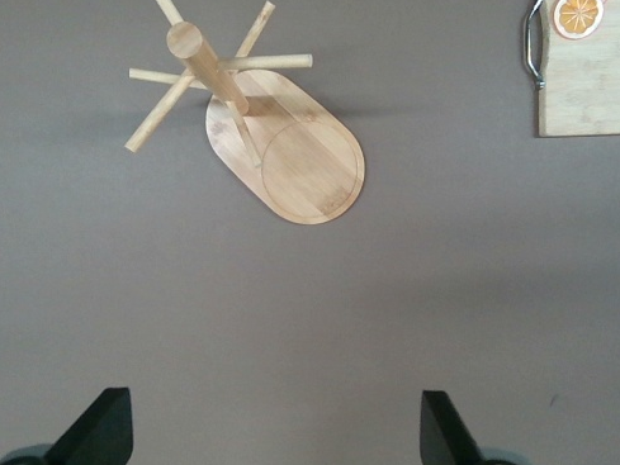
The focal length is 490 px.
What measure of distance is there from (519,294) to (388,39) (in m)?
0.369

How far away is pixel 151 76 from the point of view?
18.42 inches

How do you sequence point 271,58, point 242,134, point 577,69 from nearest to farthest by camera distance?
point 271,58 → point 242,134 → point 577,69

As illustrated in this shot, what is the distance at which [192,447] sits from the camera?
0.660 meters

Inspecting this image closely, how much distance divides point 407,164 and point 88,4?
44.5cm

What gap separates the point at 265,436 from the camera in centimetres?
66.0

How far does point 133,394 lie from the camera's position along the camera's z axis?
0.651 m

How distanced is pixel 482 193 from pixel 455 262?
0.315 ft

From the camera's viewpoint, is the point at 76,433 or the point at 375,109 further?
the point at 375,109

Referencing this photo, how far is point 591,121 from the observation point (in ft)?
1.999

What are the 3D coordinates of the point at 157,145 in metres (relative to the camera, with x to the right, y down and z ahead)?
(-0.193, -0.111, 0.620)

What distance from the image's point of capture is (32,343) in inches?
25.28

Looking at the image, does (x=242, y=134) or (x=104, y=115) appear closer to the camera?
(x=242, y=134)

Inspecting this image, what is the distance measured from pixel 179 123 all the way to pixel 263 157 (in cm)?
11.5

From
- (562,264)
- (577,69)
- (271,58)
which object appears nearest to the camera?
(271,58)

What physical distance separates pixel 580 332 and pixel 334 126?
42.5cm

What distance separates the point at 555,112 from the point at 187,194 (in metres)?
0.473

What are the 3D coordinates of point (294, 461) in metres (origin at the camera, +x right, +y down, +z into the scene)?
(-0.021, 0.312, 0.664)

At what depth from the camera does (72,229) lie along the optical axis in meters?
0.629

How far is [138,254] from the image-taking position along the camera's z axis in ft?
2.076

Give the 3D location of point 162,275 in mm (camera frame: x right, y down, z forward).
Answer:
(-191, 56, 636)

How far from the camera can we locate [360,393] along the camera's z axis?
65.5 centimetres

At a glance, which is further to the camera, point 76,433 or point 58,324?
point 58,324
